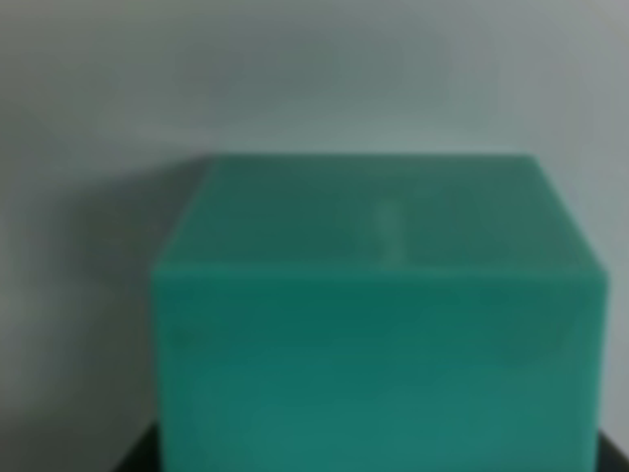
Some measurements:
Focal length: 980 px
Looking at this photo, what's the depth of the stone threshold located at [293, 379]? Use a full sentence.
I'd need a view that shows the stone threshold, and this one doesn't.

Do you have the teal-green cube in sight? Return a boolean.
True

